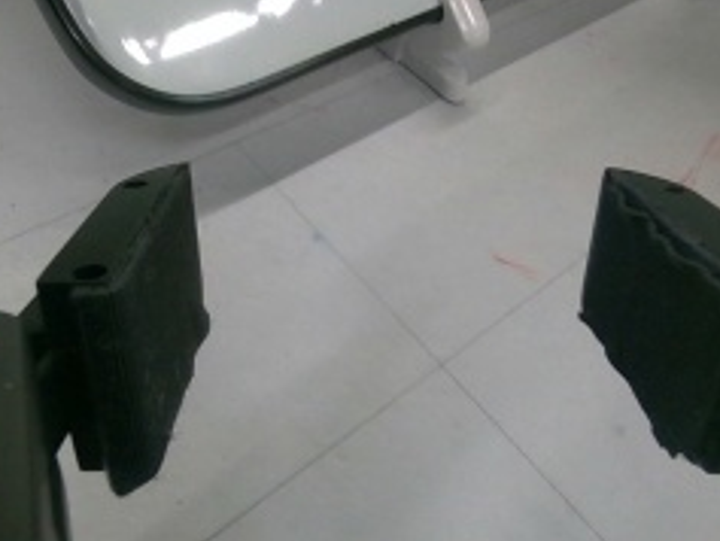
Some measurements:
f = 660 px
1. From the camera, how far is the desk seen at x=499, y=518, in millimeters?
about 149 millimeters
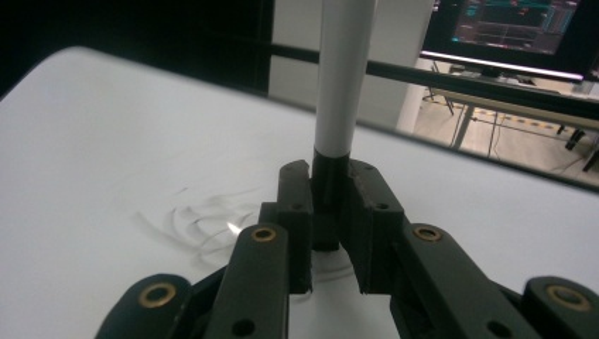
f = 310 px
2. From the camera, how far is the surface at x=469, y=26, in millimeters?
about 1186 millimeters
